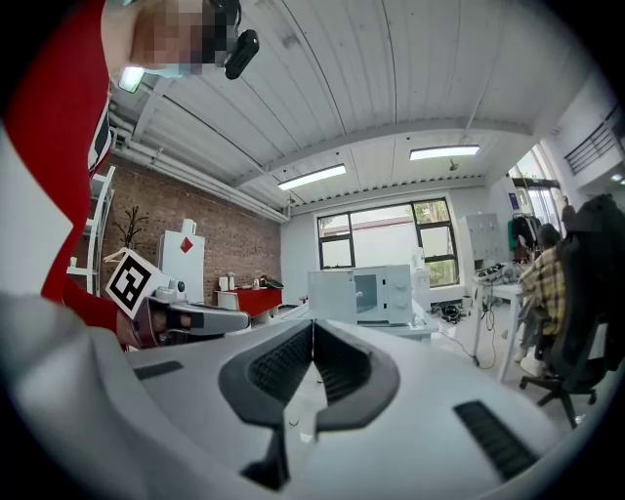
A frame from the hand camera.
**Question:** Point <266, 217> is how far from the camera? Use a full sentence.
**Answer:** Point <266, 217> is at a depth of 3.91m.

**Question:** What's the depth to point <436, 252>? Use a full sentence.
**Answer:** Point <436, 252> appears at a camera distance of 3.01m.

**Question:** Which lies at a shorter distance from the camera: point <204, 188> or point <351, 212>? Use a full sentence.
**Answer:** Between point <204, 188> and point <351, 212>, the one that comes first in depth is point <204, 188>.

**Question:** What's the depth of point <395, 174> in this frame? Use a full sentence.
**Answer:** The camera depth at point <395, 174> is 2.75m.

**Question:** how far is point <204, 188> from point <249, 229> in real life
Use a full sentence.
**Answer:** Measured in 3D, the distance from point <249, 229> to point <204, 188> is 1.37m.

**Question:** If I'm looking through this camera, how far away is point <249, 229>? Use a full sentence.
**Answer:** From the viewpoint of this photo, point <249, 229> is 3.31m away.

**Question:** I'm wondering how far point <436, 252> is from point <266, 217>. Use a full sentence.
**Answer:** distance from point <266, 217> to point <436, 252> is roughly 4.50m

